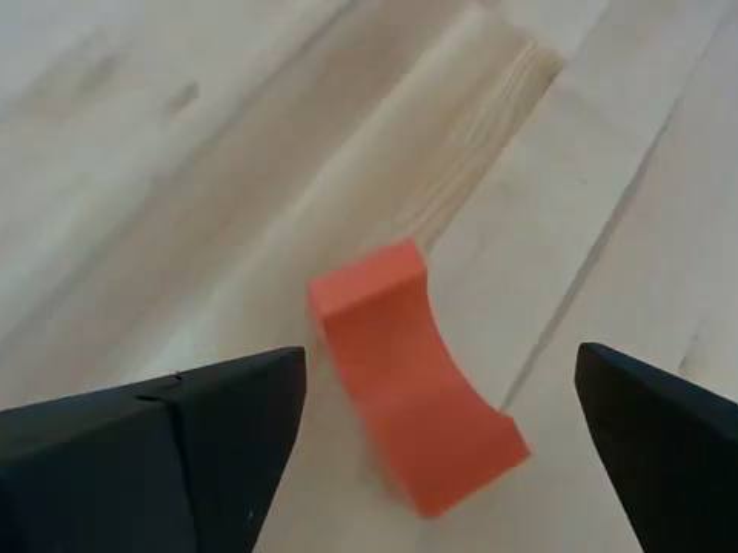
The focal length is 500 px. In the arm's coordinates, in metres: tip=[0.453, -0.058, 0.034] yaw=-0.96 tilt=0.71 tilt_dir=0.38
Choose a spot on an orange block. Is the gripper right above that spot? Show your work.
Orange block: at (414, 401)
Where the gripper would land: (419, 381)
Offset right in the image ≈ -0.001 m
Offset up in the image ≈ -0.005 m
Image right, in the arm's axes = (cos(yaw), sin(yaw)) = (cos(-0.96), sin(-0.96)) = (0.574, -0.819)
Image up, in the arm's axes = (-sin(yaw), cos(yaw)) = (0.819, 0.574)
Move = offset right × image right + offset up × image up = -0.001 × (0.574, -0.819) + (-0.005) × (0.819, 0.574) = (-0.005, -0.002) m
New position = tip + move = (0.453, -0.058) + (-0.005, -0.002) = (0.448, -0.060) m
Length of the move = √((-0.005)² + (-0.002)²) = 0.005 m
Lined up (within 0.02 m)? 0.005 < 0.02, so yes
